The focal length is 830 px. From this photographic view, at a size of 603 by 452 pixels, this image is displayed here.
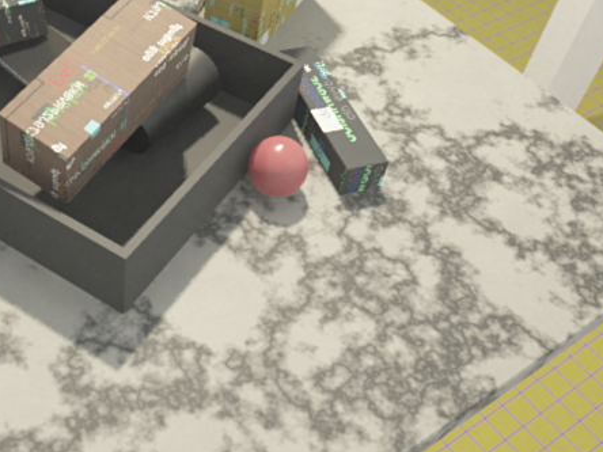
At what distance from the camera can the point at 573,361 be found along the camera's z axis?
187.1 cm

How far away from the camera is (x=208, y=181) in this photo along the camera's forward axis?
0.715 meters

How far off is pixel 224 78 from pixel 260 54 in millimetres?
59

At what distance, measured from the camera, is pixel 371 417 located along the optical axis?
0.661 metres

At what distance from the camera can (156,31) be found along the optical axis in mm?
715

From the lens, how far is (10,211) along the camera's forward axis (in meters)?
0.661

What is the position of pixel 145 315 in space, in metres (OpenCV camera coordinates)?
(-0.129, 0.075, 0.681)

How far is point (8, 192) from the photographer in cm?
64.4

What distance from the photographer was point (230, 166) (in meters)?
0.752

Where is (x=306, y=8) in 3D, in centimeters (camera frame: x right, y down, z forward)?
(0.5, -26.2, 100.7)

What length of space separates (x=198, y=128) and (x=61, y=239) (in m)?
0.233

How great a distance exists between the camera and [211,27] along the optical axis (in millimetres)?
830
